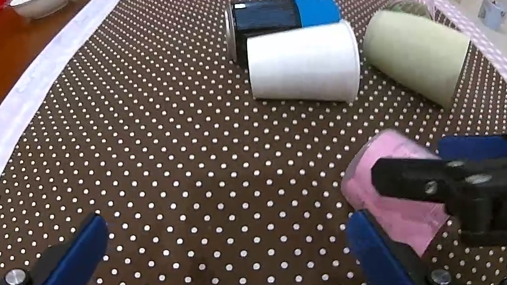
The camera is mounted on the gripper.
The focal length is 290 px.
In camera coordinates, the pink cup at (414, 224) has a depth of 121 mm.
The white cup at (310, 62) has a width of 57 mm.
